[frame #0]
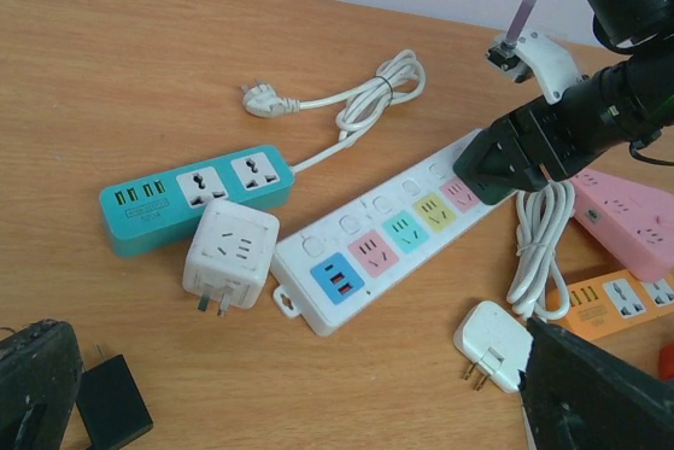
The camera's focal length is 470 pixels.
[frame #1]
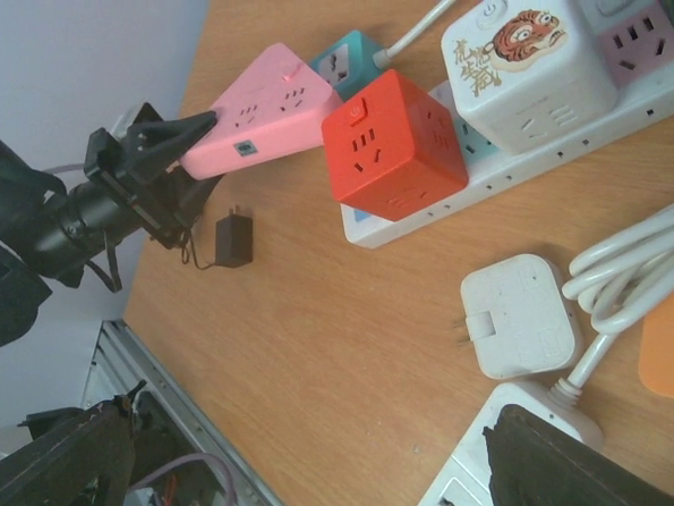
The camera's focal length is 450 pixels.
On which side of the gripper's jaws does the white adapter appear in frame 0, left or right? left
